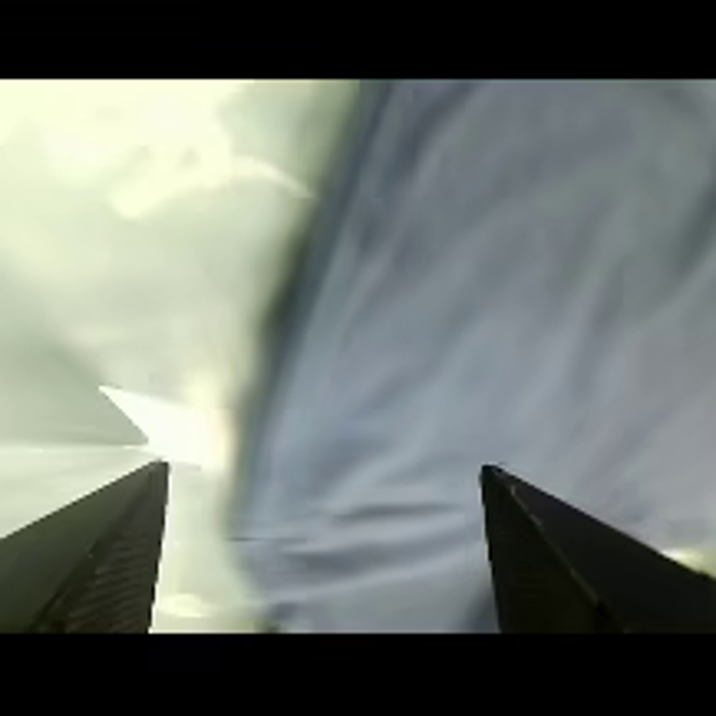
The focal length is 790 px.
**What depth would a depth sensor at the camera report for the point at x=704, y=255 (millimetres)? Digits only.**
282

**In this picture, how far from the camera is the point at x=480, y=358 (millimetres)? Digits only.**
246

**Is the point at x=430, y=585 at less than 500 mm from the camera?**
Yes

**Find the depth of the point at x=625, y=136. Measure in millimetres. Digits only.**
219

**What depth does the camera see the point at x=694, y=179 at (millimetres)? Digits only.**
249

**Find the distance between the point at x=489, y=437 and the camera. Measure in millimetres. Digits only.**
280

